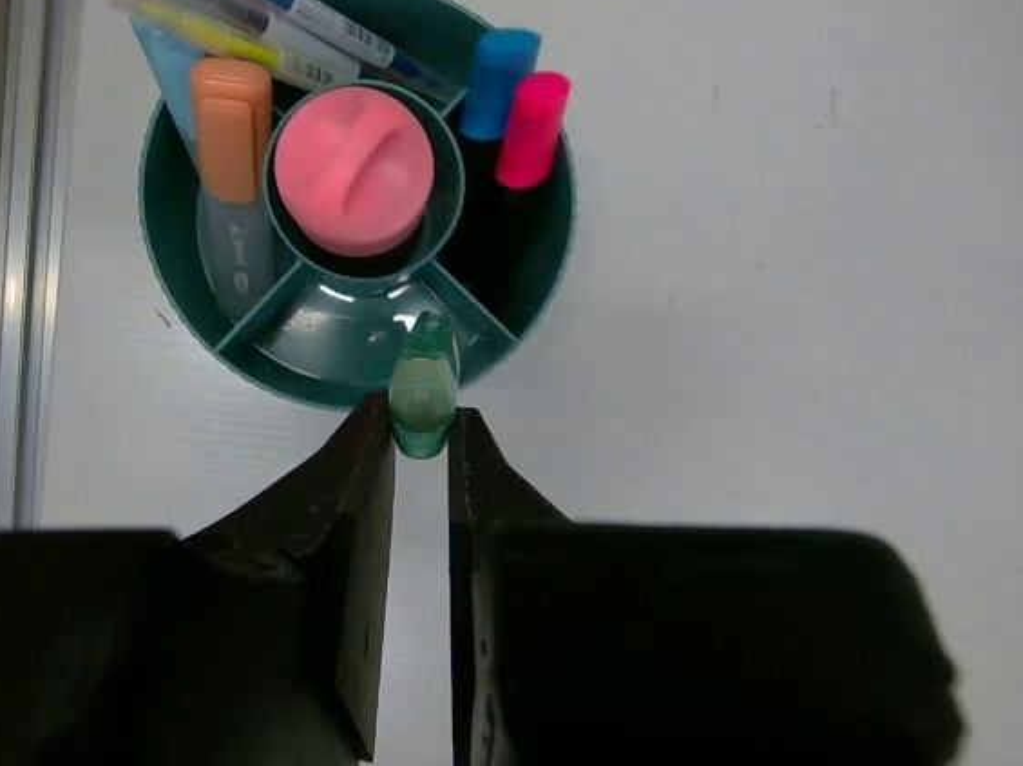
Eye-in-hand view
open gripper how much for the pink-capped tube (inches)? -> 1.6
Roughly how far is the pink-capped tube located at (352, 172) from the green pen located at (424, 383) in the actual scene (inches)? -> 2.6
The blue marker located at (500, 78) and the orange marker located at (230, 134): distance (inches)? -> 3.4
